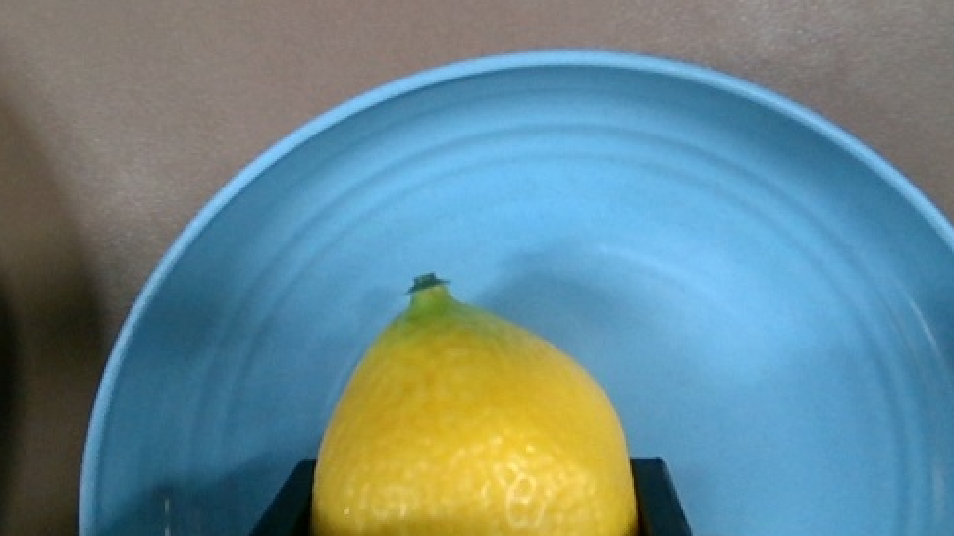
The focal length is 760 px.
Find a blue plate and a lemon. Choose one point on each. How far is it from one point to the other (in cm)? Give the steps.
Blue plate: at (792, 330), depth: about 16.8 cm
Lemon: at (474, 517), depth: about 11.2 cm
Difference in the image plane: about 6.9 cm
Depth difference = 16.8 - 11.2 = 5.6 cm
Straight-line distance = sqrt(difference in the image plane^2 + depth difference^2) = sqrt(6.9^2 + 5.6^2) = 8.9 cm
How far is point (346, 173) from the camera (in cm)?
15.9
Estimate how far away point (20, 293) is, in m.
0.181
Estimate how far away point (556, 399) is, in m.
0.127
